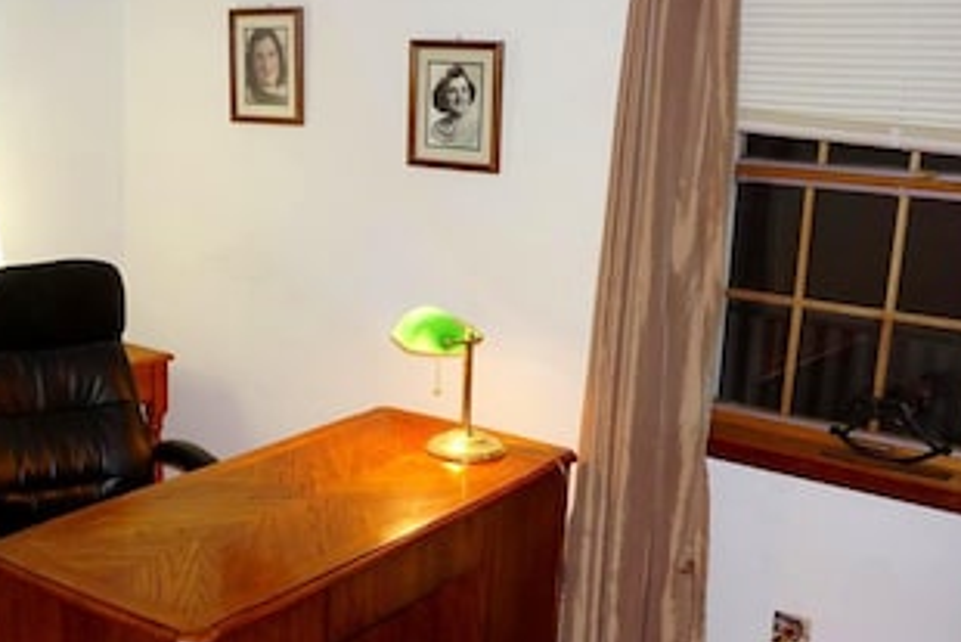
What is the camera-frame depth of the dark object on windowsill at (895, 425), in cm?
317.2
